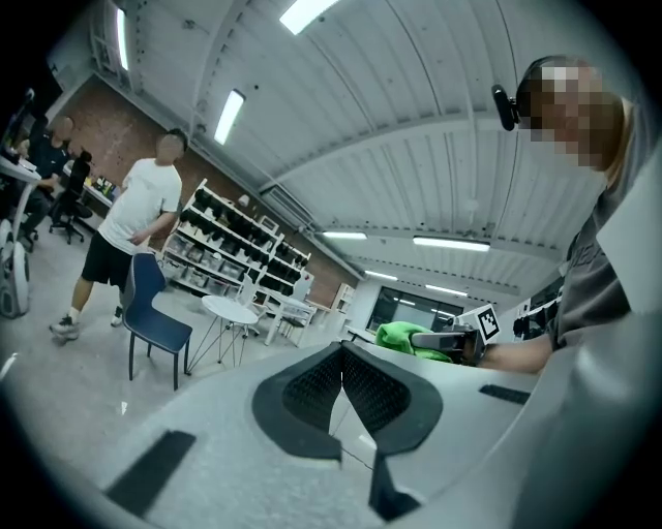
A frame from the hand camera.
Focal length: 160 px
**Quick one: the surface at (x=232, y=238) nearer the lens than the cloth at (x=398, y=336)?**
no

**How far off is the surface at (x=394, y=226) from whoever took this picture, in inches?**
121 in

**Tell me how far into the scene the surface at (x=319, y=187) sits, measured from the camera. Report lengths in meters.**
2.88 m

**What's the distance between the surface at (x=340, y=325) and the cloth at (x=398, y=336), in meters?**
5.70 m

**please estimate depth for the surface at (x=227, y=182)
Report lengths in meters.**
2.92 m

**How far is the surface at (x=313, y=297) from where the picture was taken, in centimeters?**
533 cm

